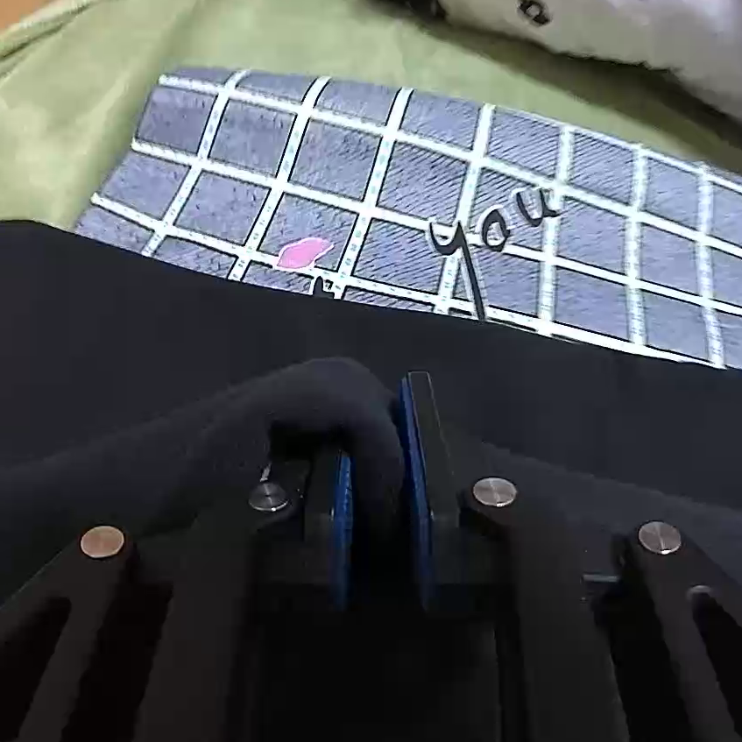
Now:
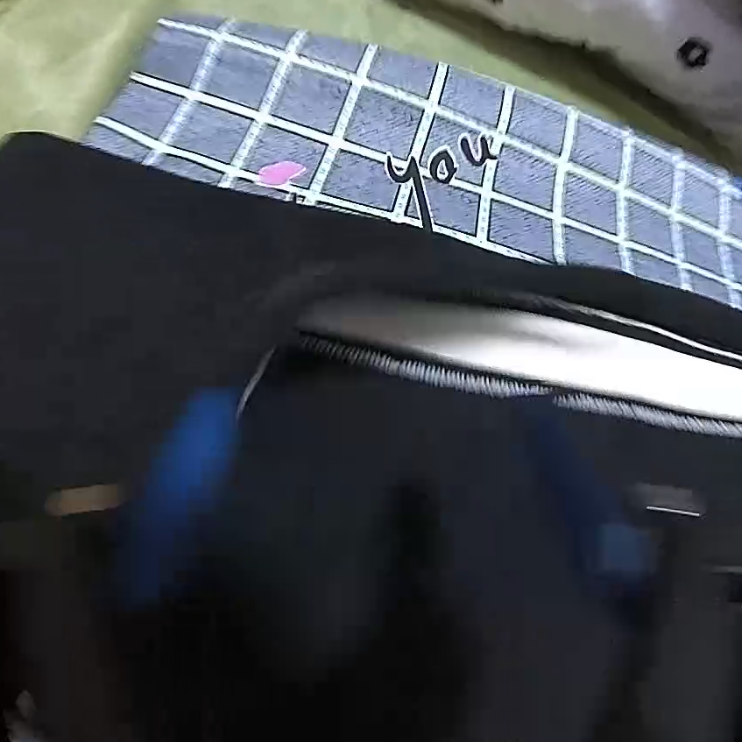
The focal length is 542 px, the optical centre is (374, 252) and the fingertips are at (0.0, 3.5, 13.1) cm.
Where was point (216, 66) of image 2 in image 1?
[225, 127]
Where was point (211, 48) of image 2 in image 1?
[218, 107]
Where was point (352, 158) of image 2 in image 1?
[388, 228]
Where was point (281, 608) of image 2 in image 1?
out of view
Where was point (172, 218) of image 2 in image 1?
[169, 321]
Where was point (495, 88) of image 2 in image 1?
[550, 129]
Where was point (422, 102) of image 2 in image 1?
[466, 154]
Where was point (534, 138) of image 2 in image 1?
[599, 187]
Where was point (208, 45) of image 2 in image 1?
[215, 104]
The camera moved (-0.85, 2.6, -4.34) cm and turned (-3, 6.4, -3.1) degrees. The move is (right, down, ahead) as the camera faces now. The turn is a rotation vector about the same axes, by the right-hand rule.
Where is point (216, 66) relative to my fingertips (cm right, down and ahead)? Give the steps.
Same point in image 1: (225, 127)
Lens distortion: too large to triangulate
Depth by eye ≈ 29.2 cm
Right of the camera ≈ -9.2 cm
Down from the camera ≈ -10.8 cm
From the fingertips = (right, down, depth) - fingertips = (-9.2, -10.8, 29.2) - (0.0, 3.5, 13.1) = (-9.2, -14.3, 16.1) cm
Between the fingers? no
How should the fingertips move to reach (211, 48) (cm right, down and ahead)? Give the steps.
Same point in image 1: (218, 107)
Lens distortion: too large to triangulate
Depth by eye ≈ 29.4 cm
Right of the camera ≈ -9.7 cm
Down from the camera ≈ -12.1 cm
From the fingertips = (right, down, depth) - fingertips = (-9.7, -12.1, 29.4) - (0.0, 3.5, 13.1) = (-9.7, -15.6, 16.3) cm
Between the fingers? no
